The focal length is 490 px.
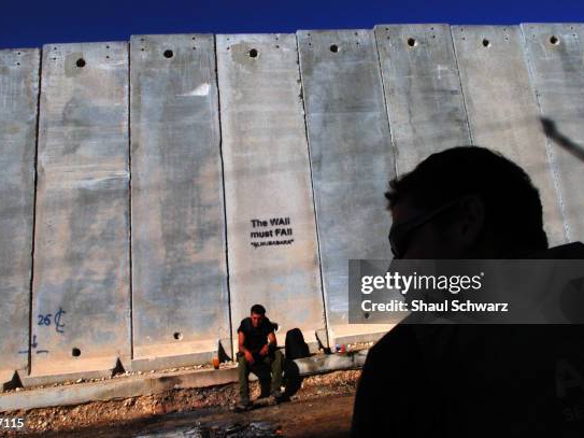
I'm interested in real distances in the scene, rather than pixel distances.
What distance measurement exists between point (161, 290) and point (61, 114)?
3.59 m

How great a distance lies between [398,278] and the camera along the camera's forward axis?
1.16 meters

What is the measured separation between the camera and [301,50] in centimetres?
932

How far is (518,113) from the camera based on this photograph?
376 inches

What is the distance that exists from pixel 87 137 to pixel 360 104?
4913 mm

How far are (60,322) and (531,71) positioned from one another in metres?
9.84

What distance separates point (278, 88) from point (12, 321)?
5.89 m

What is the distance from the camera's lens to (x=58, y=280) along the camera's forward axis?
7710 mm

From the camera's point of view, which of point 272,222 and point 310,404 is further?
point 272,222

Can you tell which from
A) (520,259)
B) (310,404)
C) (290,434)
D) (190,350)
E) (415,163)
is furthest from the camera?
(415,163)

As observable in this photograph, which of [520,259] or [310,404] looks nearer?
[520,259]

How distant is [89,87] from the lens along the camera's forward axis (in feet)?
28.4

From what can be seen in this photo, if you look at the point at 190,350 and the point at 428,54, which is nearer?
the point at 190,350

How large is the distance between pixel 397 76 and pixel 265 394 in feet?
20.7

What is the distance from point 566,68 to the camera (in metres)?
9.98

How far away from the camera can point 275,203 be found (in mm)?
8413

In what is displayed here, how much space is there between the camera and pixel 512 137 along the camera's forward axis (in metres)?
9.39

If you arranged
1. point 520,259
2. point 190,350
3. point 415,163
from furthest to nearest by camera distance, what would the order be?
point 415,163
point 190,350
point 520,259

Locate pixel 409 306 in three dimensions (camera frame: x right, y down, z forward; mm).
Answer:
(271, 201, 1129)

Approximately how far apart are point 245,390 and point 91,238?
3670mm

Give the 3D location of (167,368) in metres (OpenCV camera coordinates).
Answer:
(-1.85, 2.21, 7.21)

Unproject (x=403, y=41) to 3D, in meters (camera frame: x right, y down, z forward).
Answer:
(2.21, -3.51, 9.67)

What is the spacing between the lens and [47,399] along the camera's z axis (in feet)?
20.8
